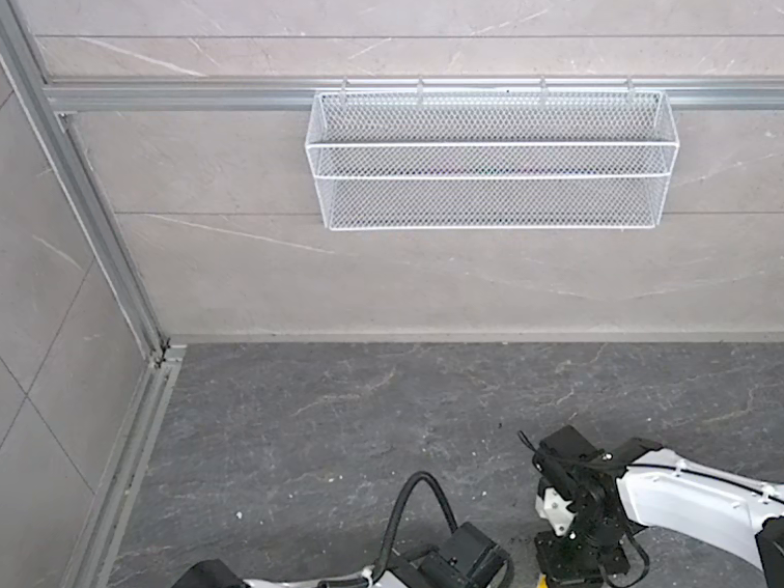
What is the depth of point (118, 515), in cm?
104.7
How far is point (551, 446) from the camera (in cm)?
82.1
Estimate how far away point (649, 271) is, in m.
1.178
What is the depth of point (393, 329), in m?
1.275
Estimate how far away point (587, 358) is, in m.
1.212
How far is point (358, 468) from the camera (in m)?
1.078
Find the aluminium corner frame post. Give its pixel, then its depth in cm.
(165, 358), 124.9 cm
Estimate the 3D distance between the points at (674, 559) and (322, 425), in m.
0.538
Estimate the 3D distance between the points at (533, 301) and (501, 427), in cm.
22.4
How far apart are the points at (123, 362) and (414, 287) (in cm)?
47.2
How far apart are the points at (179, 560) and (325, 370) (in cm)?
36.1
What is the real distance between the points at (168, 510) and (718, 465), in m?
0.770
